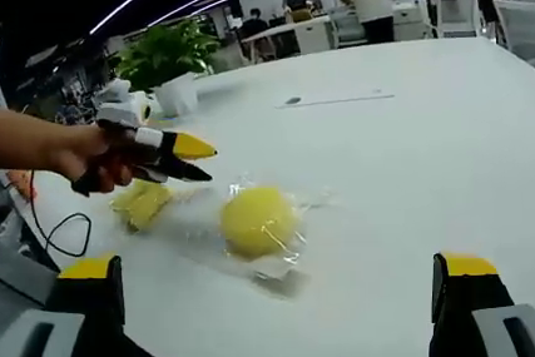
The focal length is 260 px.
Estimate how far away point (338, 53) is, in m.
1.014
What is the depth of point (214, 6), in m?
5.384
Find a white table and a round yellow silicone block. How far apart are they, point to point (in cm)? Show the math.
White table: at (476, 160), depth ≈ 28.4 cm
Round yellow silicone block: at (257, 219), depth ≈ 27.1 cm
Gap in the image plane ≈ 29.8 cm
Depth gap = 28.4 - 27.1 = 1.3 cm
Total distance = sqrt(gap in the image plane^2 + depth gap^2) = sqrt(29.8^2 + 1.3^2) = 29.8 cm
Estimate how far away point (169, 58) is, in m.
0.778
